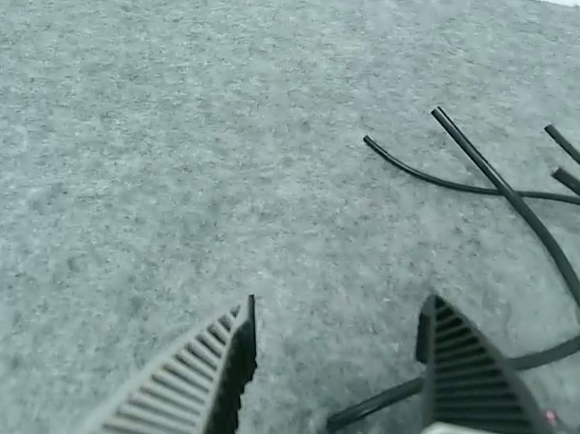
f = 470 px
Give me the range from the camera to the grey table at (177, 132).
about 26.4cm

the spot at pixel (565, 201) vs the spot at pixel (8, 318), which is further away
the spot at pixel (565, 201)

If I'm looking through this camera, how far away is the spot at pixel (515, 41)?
about 35.0cm

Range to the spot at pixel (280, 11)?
about 34.7cm

